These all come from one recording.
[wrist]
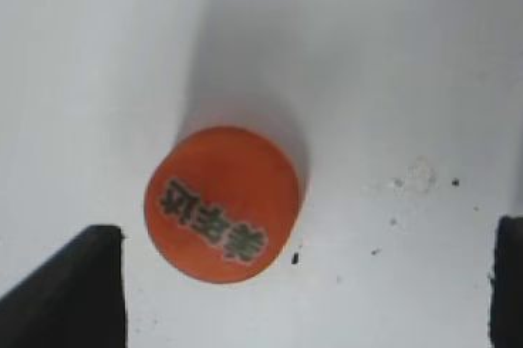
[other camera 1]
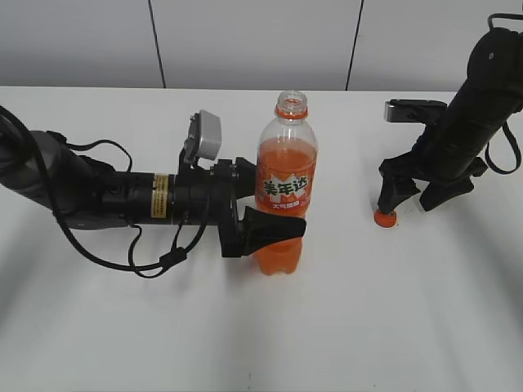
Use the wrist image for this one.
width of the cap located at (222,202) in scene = 0.026 m.
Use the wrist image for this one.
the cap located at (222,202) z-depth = 0.121 m.
